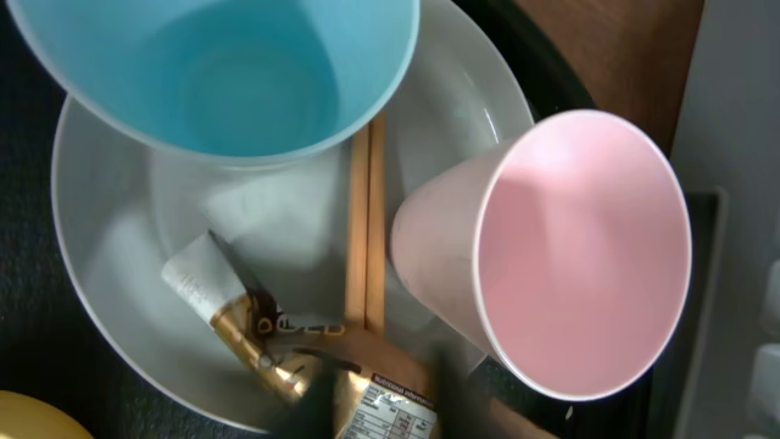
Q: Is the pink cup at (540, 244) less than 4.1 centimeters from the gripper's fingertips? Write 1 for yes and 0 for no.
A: 0
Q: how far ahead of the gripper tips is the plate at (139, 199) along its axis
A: 6.3 centimeters.
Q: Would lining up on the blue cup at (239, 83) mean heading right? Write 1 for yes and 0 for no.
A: 0
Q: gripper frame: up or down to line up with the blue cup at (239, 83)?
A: Up.
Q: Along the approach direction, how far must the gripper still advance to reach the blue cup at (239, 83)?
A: 9.9 centimeters.
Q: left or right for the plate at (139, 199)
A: Left.
